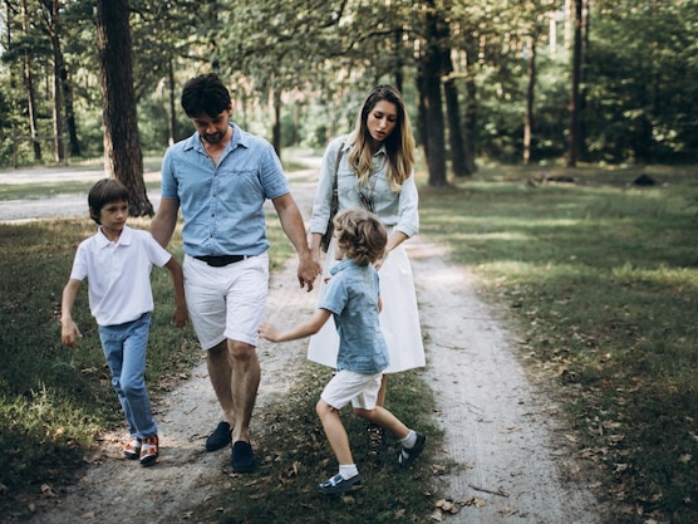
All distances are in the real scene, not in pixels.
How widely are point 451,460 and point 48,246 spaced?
5.81 m

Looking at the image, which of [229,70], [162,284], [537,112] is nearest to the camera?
[162,284]

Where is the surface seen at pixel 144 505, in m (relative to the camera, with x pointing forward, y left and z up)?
(3.87, 1.22, -1.45)

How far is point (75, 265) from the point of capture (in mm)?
4053

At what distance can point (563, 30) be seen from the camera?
37615 millimetres

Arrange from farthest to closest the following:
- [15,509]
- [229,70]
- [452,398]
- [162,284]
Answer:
1. [229,70]
2. [162,284]
3. [452,398]
4. [15,509]

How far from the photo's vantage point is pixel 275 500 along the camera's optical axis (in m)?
3.85

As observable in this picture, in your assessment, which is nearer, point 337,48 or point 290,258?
point 290,258

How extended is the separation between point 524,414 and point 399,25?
633 inches

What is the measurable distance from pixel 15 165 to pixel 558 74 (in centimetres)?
3441

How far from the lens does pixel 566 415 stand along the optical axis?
534cm

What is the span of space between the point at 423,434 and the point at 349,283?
1.63 metres

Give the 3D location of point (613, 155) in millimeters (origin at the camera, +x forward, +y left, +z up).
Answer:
(34573, -14152, 5714)

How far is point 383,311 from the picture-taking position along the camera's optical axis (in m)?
4.33

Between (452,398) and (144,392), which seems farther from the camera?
(452,398)

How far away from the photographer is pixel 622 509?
389 cm

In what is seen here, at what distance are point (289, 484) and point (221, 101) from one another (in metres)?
2.42

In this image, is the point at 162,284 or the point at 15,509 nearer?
the point at 15,509

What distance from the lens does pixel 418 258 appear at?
40.1ft

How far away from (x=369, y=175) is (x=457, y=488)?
6.98 ft

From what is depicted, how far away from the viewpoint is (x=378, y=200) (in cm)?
441

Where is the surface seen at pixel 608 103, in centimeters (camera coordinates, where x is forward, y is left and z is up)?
(3336, -1340, 817)

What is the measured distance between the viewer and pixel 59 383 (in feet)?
17.1
